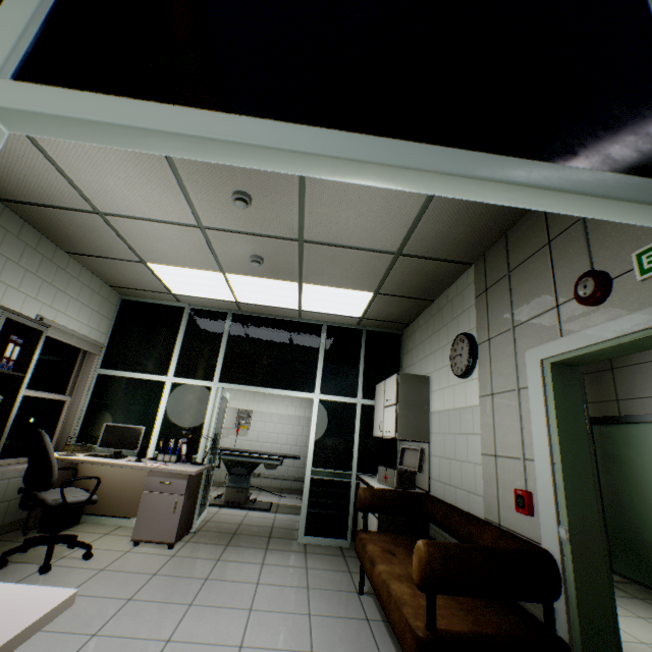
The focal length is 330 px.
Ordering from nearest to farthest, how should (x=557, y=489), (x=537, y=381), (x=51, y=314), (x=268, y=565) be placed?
(x=557, y=489)
(x=537, y=381)
(x=268, y=565)
(x=51, y=314)

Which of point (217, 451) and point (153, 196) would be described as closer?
point (153, 196)

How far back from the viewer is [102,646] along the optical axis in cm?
213

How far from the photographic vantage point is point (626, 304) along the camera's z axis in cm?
168

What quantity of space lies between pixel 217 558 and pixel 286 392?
7.35ft

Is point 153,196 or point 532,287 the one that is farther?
point 153,196

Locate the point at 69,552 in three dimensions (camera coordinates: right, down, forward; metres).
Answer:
(-2.71, 2.40, 3.45)

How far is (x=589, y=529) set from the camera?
186 cm

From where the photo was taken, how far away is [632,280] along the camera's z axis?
65.5 inches

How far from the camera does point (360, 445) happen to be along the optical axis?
5.04m

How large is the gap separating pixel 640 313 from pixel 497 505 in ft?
5.67

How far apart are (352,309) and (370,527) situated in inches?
112

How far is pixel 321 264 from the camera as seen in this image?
3727 mm

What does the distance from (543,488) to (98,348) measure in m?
5.68

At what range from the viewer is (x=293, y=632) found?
2508 mm

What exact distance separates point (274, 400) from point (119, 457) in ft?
15.1

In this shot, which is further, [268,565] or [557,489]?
[268,565]

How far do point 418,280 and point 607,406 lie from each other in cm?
403

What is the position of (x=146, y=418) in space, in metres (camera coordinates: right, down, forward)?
(-2.70, 1.39, 4.90)

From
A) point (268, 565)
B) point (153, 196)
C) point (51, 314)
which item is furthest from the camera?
point (51, 314)

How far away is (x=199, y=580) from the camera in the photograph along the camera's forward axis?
3.16 metres

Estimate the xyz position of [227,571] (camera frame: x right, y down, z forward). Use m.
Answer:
(-1.03, 2.57, 3.42)

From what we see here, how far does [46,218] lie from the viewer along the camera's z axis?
3414 millimetres
